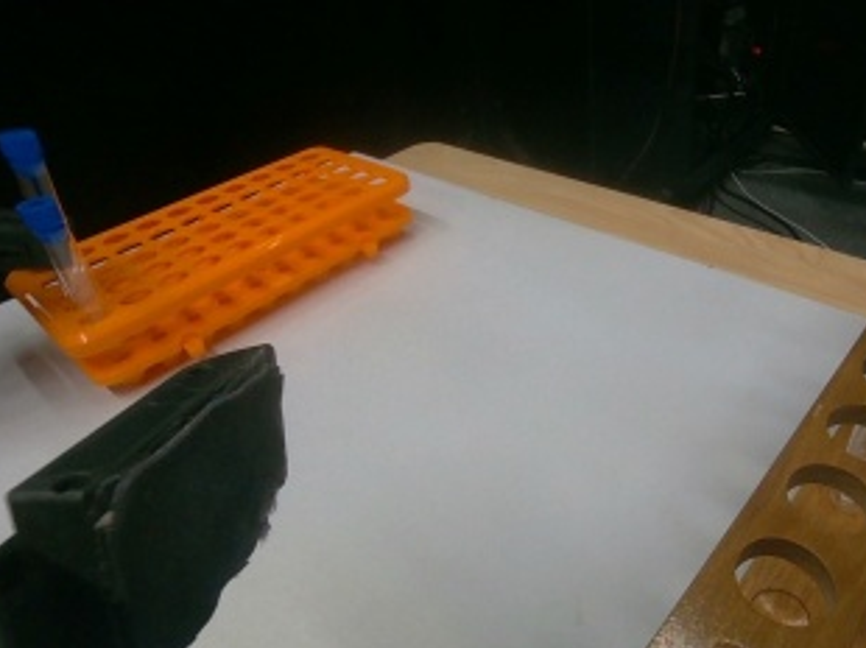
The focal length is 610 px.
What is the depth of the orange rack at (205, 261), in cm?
37.4
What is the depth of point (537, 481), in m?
0.280
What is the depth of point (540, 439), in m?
0.300
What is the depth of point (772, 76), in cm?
186.4
